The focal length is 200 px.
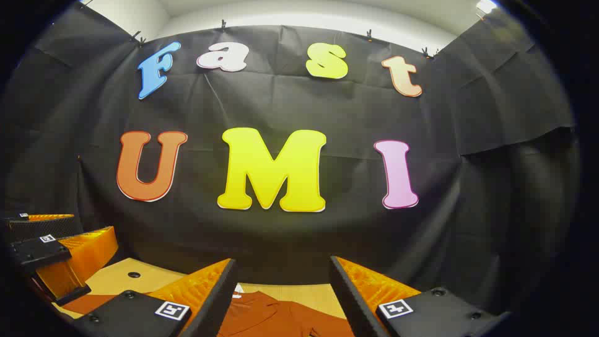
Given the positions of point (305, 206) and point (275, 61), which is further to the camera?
point (275, 61)

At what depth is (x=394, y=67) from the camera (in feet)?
2.802

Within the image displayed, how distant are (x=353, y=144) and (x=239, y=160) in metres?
0.419

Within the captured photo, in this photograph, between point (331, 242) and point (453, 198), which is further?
point (453, 198)

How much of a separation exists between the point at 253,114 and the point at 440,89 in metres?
1.050

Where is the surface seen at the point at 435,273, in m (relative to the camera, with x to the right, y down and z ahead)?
(0.677, 0.562, 0.656)

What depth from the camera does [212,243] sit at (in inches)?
23.16

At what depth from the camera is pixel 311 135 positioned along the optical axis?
0.695m

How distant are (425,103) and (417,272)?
3.107 ft

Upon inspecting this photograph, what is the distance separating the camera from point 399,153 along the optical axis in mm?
747

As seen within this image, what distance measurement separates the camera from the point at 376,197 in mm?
689

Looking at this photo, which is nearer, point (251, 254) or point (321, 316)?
point (321, 316)

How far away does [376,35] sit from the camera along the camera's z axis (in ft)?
2.920

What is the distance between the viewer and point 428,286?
647mm

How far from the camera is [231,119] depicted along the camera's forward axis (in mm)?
671

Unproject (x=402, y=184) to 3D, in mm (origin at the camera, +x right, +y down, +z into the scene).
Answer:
(413, 69, 715)

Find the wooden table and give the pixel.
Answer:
(134, 282)

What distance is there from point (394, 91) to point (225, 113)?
30.82 inches
